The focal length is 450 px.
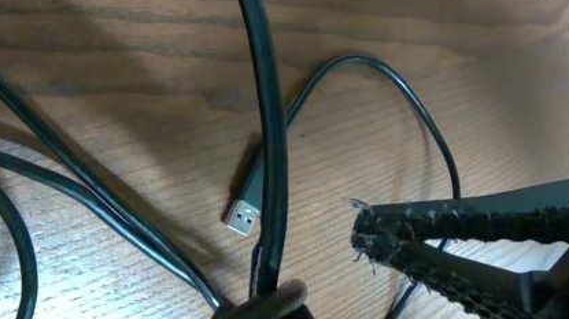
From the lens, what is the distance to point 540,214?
4.53 inches

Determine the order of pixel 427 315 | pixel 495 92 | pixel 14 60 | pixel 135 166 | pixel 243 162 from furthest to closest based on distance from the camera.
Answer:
pixel 495 92, pixel 427 315, pixel 243 162, pixel 135 166, pixel 14 60

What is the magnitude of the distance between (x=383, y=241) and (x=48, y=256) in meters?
0.111

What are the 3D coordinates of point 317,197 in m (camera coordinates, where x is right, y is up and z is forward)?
(0.016, -0.019, 0.224)

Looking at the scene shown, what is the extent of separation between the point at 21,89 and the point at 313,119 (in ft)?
0.418

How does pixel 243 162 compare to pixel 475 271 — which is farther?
pixel 243 162

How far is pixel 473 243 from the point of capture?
30.3 cm

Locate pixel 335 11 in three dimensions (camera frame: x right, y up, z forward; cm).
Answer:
(2.5, 7.4, 22.6)

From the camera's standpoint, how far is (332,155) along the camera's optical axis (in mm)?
230

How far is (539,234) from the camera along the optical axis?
0.385 feet

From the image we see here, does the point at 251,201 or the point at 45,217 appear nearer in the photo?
the point at 45,217

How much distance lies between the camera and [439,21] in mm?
282

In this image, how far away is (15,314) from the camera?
141mm

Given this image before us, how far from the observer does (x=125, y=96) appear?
161mm

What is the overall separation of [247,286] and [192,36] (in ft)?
0.365

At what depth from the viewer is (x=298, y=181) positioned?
0.216m

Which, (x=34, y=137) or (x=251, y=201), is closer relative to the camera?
(x=34, y=137)

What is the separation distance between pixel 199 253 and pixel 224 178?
0.033 metres

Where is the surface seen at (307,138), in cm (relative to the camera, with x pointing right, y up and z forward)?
(1.1, 1.0, 21.8)

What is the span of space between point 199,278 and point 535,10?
33.9 centimetres

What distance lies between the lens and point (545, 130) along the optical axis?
0.387 meters

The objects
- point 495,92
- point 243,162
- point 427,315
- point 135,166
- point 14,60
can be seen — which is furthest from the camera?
point 495,92

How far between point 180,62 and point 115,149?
0.140 ft
